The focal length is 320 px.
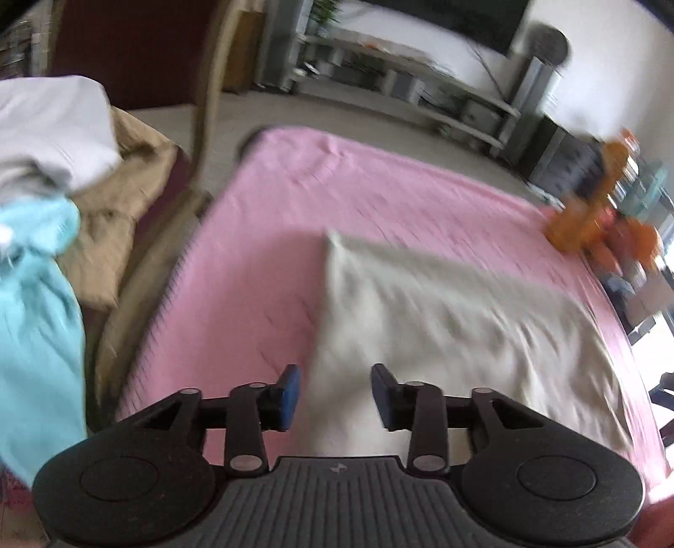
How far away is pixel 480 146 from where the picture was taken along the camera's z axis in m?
2.110

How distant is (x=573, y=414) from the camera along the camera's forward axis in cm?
24.9

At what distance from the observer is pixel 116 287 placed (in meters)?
0.188

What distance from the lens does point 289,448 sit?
0.598ft

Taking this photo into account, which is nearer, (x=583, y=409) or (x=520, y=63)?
(x=583, y=409)

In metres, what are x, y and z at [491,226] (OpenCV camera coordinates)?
(0.250, -0.117, 0.468)

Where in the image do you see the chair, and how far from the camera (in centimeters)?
[202,127], 33.0 centimeters

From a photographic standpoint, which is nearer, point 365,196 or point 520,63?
point 365,196

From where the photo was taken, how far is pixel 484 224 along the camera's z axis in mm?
466

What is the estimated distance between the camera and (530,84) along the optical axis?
1.595 meters

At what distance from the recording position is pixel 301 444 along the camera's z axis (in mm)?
186

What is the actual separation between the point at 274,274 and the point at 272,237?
2.04 inches

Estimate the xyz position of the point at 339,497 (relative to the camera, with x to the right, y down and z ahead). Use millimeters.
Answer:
(0, 37, 50)

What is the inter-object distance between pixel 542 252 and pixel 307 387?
493 mm

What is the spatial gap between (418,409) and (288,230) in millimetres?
274

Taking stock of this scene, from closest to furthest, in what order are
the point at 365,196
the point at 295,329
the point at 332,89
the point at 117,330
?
the point at 117,330 < the point at 295,329 < the point at 365,196 < the point at 332,89

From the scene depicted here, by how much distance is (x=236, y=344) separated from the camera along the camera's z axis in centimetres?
22.4

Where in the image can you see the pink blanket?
[261, 253]

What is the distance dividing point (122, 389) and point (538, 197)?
253.1cm

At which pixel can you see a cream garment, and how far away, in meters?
(455, 337), 0.270 meters
